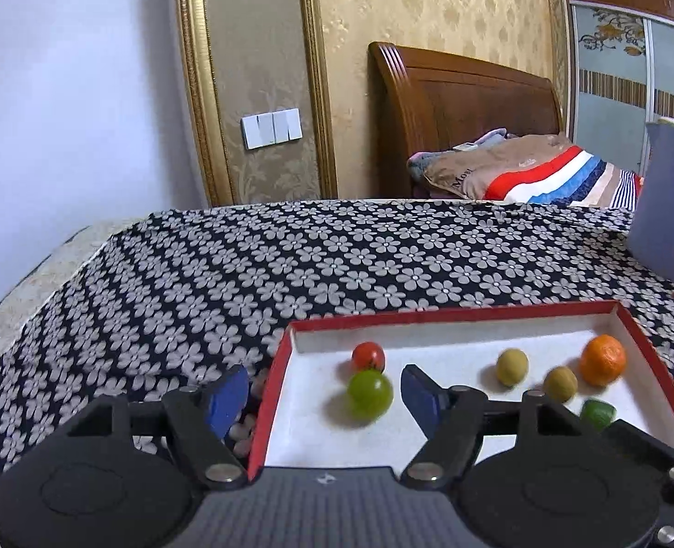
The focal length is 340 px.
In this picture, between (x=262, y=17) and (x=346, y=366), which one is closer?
(x=346, y=366)

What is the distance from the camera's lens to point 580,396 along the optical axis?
21.3 cm

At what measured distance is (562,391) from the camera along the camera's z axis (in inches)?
7.90

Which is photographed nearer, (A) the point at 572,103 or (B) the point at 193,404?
(B) the point at 193,404

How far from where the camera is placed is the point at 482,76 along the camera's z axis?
4.334 ft

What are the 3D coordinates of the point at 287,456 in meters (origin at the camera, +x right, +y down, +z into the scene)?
(-0.032, 0.119, 0.202)

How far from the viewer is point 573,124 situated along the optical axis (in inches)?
96.76

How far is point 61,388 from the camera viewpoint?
0.813 feet

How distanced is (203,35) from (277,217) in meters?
0.552

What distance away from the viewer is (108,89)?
632 millimetres

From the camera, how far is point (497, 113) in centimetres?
141.5

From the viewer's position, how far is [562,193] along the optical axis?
1.083 meters

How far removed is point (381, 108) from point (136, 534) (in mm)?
1259

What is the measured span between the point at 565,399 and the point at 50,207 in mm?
1005

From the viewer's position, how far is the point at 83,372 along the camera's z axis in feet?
0.881

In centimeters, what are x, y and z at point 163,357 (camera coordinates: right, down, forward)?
(-16.4, 7.8, 29.0)

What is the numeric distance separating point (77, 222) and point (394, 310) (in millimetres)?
819

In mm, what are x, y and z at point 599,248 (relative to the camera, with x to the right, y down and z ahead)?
(403, -44, 415)

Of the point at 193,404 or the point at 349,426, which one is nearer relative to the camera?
the point at 193,404

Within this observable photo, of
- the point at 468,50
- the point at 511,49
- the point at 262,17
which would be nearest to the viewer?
the point at 262,17

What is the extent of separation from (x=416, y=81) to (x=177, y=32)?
0.821 metres

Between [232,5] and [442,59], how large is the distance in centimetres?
86.8

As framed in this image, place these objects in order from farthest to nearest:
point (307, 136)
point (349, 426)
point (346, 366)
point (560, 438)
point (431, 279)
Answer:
point (307, 136), point (431, 279), point (346, 366), point (349, 426), point (560, 438)
